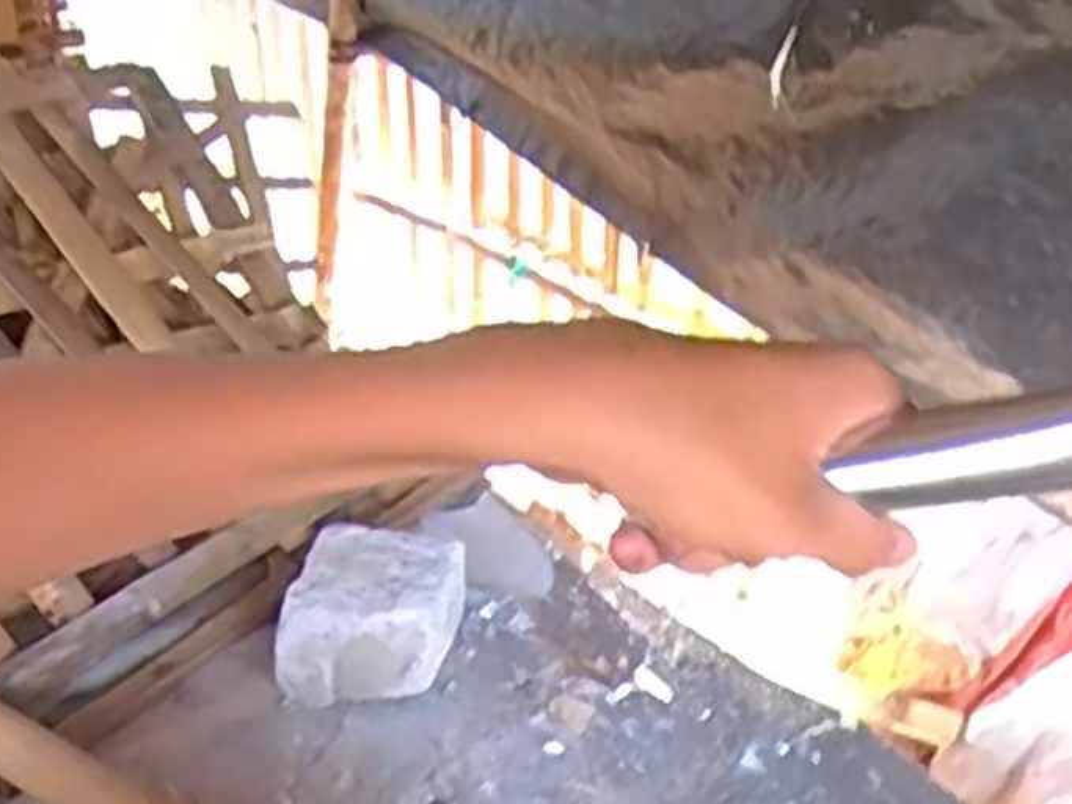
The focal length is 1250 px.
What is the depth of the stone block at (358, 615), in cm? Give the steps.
Opposite edges: (279, 614), (463, 614)
Real span ~ 13.9 cm
Apparent span = 463 - 279 = 184 px
Depth = focal length * real span / apparent span = 1250 * 13.9 / 184 = 94.4 cm
